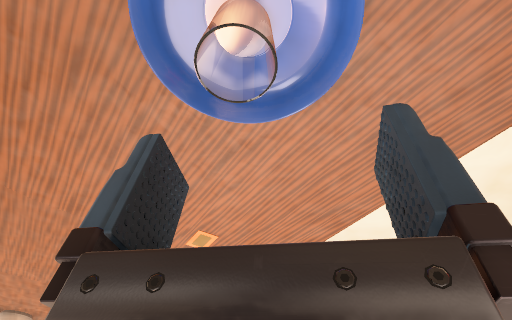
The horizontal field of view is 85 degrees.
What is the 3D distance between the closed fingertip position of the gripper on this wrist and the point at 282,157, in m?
0.350

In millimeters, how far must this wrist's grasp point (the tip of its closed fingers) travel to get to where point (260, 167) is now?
366

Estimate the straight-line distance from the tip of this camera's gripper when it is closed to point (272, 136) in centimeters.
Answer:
31.8

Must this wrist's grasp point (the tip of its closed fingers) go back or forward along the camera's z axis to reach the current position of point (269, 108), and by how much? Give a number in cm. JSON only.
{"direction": "forward", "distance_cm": 23.0}

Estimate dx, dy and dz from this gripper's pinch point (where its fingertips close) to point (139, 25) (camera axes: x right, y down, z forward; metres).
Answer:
(-0.126, -0.134, 0.153)

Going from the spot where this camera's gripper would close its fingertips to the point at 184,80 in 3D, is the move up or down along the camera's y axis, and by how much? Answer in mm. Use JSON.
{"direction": "up", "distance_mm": 94}

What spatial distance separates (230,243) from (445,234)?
65.1cm

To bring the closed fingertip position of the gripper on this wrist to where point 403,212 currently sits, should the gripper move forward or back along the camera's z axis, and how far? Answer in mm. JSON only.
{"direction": "back", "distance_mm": 35}

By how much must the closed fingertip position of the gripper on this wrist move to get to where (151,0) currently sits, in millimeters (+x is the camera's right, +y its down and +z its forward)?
(-114, -159, 154)

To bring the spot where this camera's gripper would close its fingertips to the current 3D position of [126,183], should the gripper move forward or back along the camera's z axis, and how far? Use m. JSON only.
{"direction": "back", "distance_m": 0.026}

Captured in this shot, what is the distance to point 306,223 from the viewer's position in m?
0.618

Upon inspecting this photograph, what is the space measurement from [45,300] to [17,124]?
0.496m

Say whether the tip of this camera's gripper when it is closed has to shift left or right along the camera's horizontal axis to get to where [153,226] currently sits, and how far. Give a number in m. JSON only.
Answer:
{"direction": "left", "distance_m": 0.049}

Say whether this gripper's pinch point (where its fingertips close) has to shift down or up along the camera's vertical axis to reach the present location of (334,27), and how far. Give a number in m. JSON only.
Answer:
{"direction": "up", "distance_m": 0.141}

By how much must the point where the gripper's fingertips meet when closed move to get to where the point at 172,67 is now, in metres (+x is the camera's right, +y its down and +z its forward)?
(-0.106, -0.106, 0.199)

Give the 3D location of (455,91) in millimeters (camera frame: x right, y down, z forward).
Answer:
(274, -94, 383)

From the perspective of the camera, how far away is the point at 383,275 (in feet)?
0.187

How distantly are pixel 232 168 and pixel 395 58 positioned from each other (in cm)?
30.1

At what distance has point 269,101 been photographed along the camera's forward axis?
0.365 meters

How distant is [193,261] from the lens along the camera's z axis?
0.068 metres
